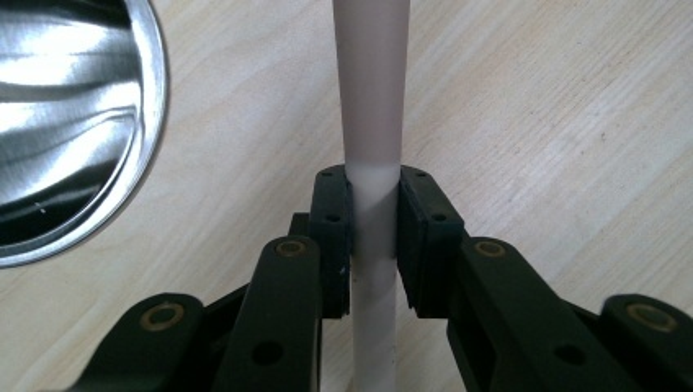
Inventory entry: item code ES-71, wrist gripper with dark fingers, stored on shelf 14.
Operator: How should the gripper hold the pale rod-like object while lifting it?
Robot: Keep a steady, gentle grip on both sides so it doesn't slip or twist.
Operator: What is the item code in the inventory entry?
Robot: ES-71
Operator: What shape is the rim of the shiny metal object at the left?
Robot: Curved, like part of a circle
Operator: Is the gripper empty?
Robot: No, the gripper is holding a pale rod-like object between its fingers.
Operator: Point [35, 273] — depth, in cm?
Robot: 14.4
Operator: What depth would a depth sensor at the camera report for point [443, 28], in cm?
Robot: 14.1
